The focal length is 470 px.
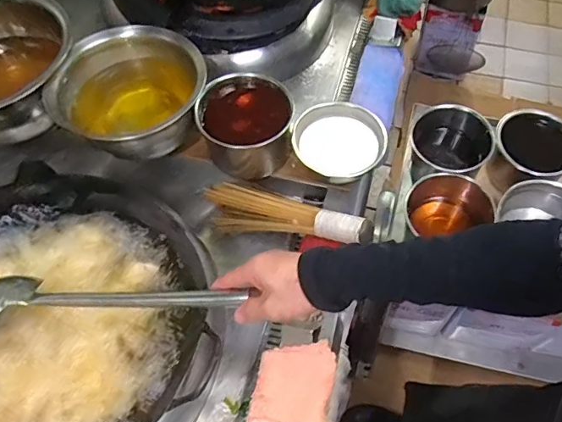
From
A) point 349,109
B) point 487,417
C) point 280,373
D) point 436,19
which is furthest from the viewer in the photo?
point 436,19

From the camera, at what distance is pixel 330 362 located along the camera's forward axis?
71.3cm

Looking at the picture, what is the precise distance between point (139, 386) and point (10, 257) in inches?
11.63

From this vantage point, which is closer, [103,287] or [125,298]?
[125,298]

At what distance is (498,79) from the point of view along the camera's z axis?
1.892m

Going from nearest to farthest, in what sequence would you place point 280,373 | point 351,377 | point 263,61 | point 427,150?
point 280,373 → point 427,150 → point 263,61 → point 351,377

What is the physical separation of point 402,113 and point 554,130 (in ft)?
3.442

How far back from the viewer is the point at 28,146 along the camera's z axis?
102.1 cm

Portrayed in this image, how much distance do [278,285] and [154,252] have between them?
31.4 centimetres

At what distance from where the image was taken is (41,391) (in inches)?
26.78

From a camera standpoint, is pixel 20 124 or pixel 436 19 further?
pixel 436 19

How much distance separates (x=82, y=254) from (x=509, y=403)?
0.632m

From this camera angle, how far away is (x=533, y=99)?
6.062 feet

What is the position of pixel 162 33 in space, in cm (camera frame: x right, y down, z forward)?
(-21.4, -32.8, 89.9)

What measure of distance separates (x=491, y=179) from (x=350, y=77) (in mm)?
426

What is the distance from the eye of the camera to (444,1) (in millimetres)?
1659

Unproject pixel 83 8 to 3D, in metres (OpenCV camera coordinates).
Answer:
(-0.475, -0.498, 1.217)

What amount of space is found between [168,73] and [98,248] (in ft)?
1.175

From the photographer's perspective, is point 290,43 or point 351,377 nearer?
point 290,43

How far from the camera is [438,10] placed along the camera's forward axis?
1.703m

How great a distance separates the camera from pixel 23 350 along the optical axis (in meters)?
0.708

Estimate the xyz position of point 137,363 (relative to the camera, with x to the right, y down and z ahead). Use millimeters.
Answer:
(-189, 205, 684)

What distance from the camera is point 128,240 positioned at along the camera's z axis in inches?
30.62
